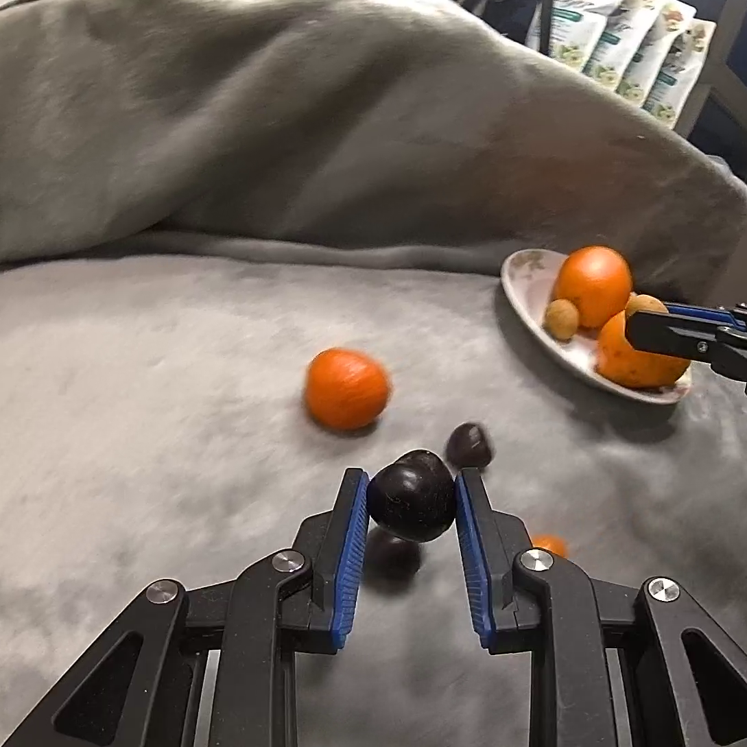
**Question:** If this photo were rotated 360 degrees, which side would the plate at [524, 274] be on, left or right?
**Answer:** Right

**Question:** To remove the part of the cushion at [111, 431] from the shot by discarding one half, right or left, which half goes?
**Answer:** Left

